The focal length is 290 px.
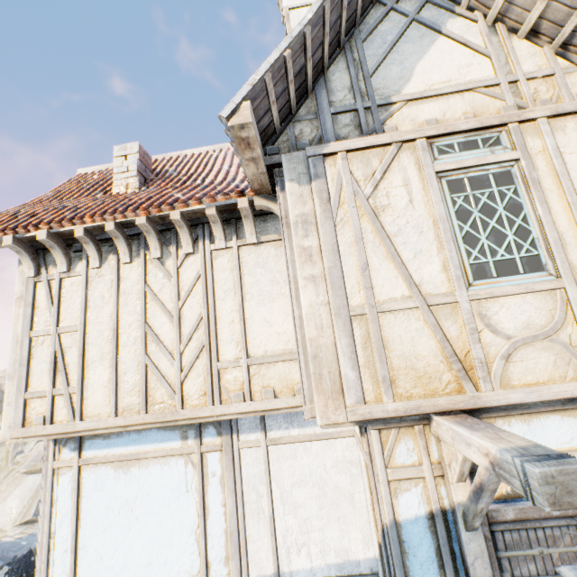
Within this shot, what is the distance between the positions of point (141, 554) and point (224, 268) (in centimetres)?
435

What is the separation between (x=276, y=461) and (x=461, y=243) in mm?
3861

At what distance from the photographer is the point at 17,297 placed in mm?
4703

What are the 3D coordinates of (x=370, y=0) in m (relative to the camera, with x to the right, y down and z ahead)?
(1.13, -3.95, 3.96)

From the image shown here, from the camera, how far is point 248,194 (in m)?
4.09

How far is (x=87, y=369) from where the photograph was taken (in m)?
4.29

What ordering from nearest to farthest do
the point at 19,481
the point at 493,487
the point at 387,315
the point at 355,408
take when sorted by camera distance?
1. the point at 493,487
2. the point at 355,408
3. the point at 387,315
4. the point at 19,481

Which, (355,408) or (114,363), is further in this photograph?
(114,363)

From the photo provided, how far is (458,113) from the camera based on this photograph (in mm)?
3576

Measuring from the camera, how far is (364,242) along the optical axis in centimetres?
311

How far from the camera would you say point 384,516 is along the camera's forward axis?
8.88 feet

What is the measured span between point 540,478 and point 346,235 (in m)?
2.37

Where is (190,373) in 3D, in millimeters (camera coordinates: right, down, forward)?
(-1401, 1220, 4133)

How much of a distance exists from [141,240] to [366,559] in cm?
568

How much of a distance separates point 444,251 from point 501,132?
1.59 metres

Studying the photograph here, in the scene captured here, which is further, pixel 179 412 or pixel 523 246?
pixel 179 412

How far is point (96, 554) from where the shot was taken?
4.27 meters

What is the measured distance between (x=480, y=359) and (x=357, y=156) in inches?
98.1

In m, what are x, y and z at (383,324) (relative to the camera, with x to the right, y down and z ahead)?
(0.96, 0.36, 2.90)

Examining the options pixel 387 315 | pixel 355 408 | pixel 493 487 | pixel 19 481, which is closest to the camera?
pixel 493 487

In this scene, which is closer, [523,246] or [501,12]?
[523,246]

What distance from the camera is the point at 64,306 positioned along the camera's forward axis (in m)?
4.55

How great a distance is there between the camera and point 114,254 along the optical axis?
4621 millimetres
